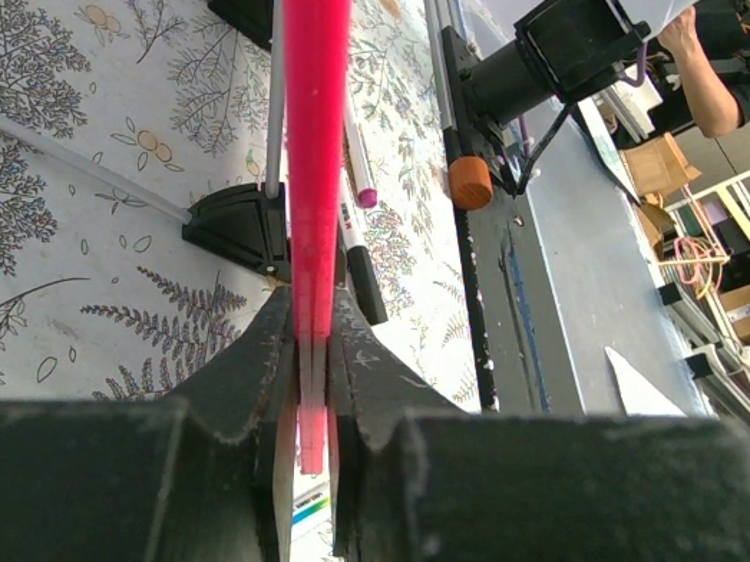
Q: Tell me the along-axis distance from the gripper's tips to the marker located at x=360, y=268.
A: 9.9 cm or so.
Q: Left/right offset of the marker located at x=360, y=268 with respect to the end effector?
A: About 2.2 cm right.
